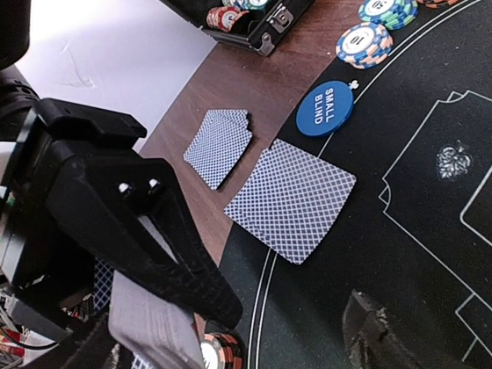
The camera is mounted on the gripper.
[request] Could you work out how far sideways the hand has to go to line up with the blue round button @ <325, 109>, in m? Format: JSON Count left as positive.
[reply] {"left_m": -0.063}
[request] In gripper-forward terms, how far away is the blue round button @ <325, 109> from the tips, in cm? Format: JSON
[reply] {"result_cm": 14.1}
